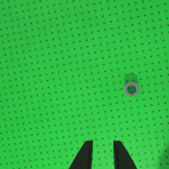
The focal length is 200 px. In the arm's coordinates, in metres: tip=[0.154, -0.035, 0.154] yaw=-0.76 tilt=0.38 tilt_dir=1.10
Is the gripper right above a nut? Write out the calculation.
Nut: pixel (132, 94)
Going straight down, the gripper lands at: (116, 103)
Error right in the image ≈ 0.022 m
Error up in the image ≈ 0.014 m
Image right, in the arm's axes = (cos(yaw), sin(yaw)) = (cos(-0.76), sin(-0.76)) = (0.725, -0.689)
Image up, in the arm's axes = (-sin(yaw), cos(yaw)) = (0.689, 0.725)
Move = error right × image right + error up × image up = 0.022 × (0.725, -0.689) + 0.014 × (0.689, 0.725) = (0.026, -0.005) m
Target = tip + move = (0.154, -0.035) + (0.026, -0.005) = (0.180, -0.040) m
Length of the move = √(0.026² + (-0.005)²) = 0.026 m
Lined up (within 0.02 m)? 0.026 ≥ 0.02, so no
